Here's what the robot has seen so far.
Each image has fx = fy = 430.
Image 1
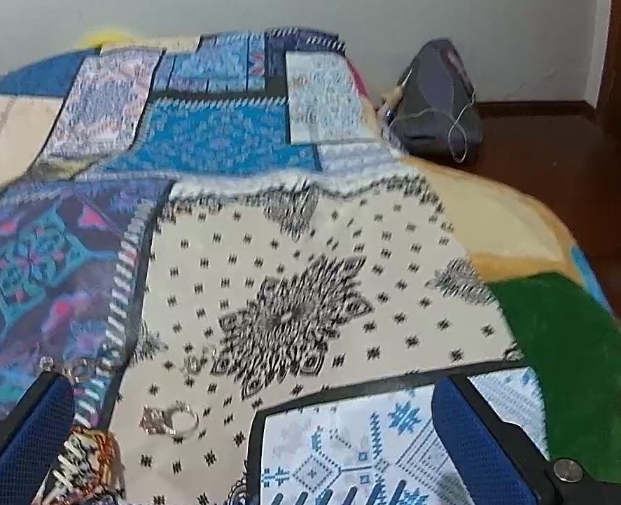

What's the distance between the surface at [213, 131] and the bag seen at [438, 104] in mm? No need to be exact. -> roughly 991 mm
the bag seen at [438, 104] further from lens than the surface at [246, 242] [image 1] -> yes
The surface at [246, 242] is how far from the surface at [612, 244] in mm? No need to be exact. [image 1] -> roughly 1341 mm
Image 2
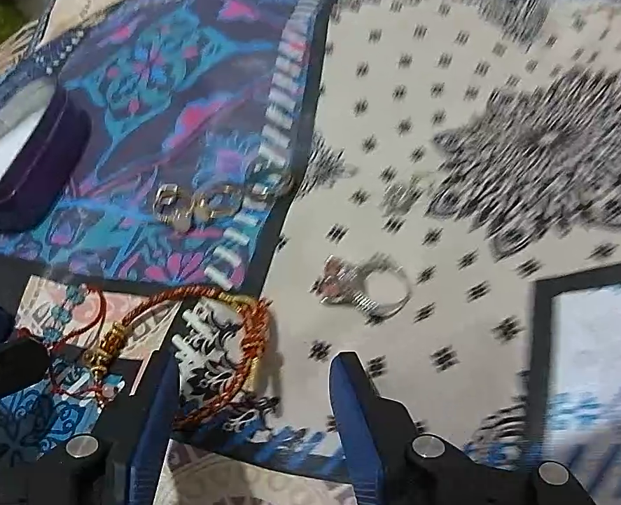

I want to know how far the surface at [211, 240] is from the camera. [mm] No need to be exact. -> roughly 169 mm
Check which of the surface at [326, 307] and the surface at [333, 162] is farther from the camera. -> the surface at [333, 162]
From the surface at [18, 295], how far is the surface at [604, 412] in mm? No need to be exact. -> roughly 221 mm
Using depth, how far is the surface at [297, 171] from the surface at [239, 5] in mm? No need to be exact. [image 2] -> roughly 136 mm
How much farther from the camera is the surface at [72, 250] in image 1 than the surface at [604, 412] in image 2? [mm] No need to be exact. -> 219 mm
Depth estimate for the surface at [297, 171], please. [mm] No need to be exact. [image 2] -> roughly 189 mm
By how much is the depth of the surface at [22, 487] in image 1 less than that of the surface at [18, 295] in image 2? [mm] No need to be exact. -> 96 mm
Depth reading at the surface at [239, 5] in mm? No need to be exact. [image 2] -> roughly 240 mm
